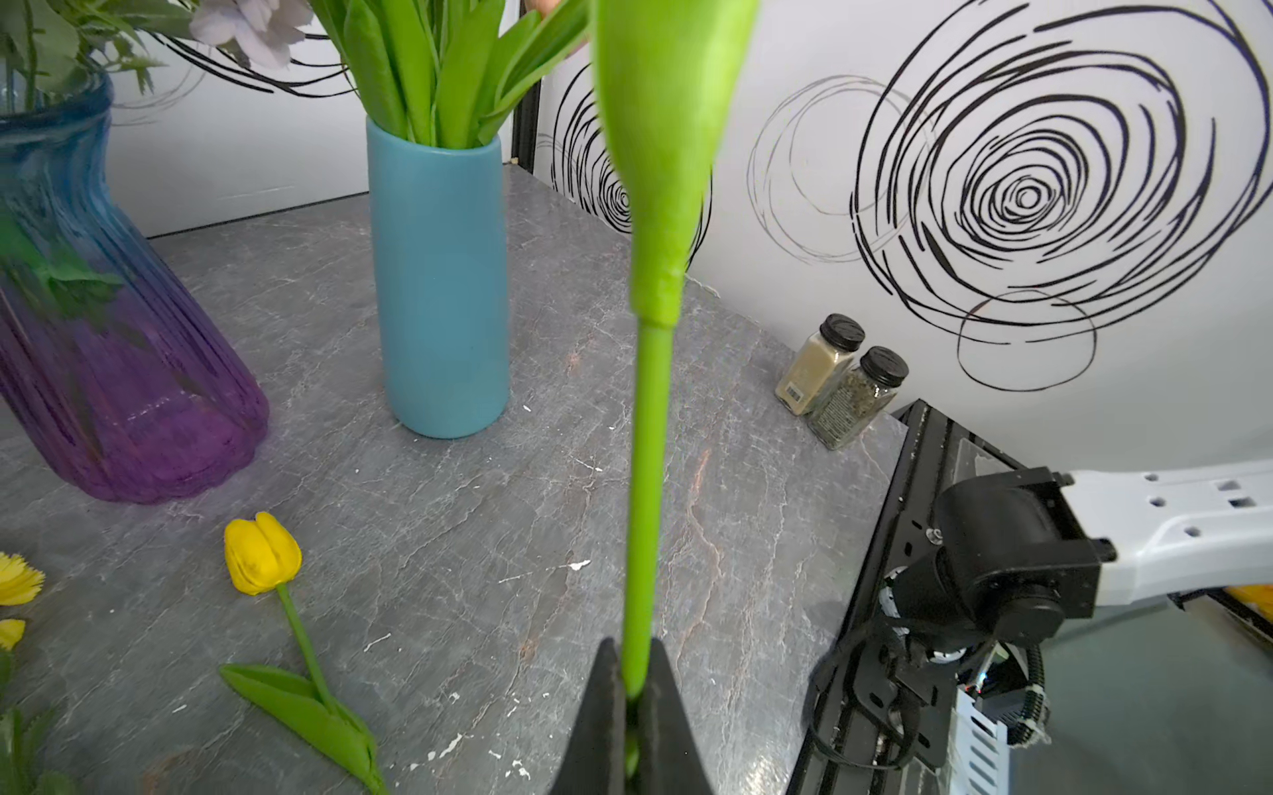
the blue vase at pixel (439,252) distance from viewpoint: 26.9cm
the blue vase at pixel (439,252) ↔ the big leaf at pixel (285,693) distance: 24.4cm
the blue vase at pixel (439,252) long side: 20.7cm
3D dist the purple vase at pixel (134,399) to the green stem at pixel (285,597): 13.3cm
